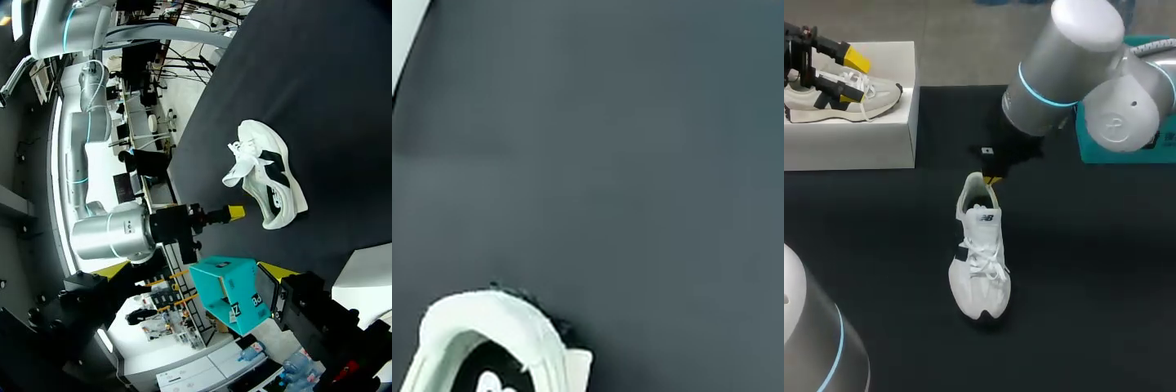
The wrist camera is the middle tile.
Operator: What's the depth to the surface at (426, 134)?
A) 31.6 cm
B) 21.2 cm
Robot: A)
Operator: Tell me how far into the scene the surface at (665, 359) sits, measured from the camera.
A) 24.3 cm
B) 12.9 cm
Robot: A)
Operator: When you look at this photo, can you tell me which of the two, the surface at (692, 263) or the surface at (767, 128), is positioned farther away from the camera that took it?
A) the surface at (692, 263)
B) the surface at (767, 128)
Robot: B)
